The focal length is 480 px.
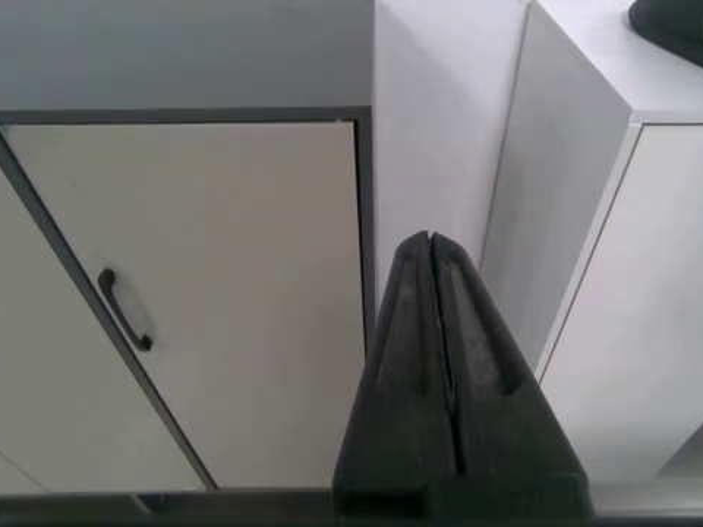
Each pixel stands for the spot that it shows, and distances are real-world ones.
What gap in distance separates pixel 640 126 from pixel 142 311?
1.413ft

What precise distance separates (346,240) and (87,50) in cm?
25.6

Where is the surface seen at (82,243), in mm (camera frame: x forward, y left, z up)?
(402, 213, 16)

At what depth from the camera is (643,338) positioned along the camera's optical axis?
457 mm

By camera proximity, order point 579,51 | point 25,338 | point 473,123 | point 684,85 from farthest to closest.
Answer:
point 473,123, point 25,338, point 579,51, point 684,85

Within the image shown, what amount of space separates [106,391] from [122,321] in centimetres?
16.0

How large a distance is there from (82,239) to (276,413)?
295 mm

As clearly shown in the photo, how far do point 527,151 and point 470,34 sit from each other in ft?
0.482

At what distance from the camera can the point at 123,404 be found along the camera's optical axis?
581 millimetres

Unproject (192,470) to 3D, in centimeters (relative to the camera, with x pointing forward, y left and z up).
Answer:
(70.8, 22.7, -29.8)

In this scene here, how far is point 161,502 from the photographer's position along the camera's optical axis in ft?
2.784

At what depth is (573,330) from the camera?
0.447 meters

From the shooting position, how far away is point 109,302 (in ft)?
1.424

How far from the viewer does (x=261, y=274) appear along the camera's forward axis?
0.412m

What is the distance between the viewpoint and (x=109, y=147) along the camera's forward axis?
0.338 m

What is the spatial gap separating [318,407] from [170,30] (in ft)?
1.346

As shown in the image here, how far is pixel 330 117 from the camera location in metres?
0.312

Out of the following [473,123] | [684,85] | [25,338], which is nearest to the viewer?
[684,85]

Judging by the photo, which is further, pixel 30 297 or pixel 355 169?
pixel 30 297

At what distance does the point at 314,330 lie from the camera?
46.0 centimetres

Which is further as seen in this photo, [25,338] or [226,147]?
[25,338]

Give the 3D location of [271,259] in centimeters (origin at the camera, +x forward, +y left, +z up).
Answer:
(39.9, 6.4, 0.3)
